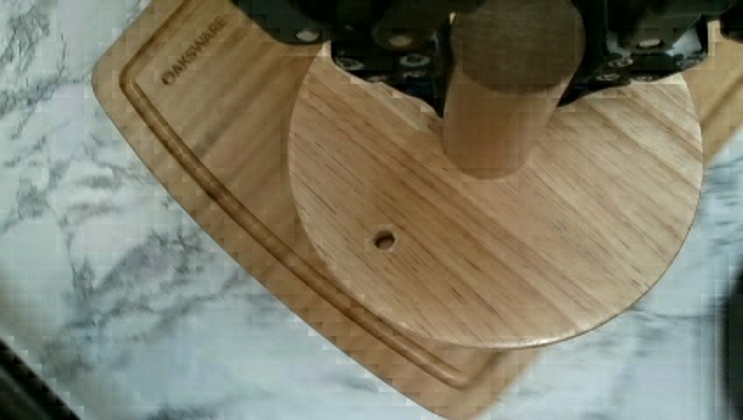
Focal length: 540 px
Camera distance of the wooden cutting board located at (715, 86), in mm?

about 288mm

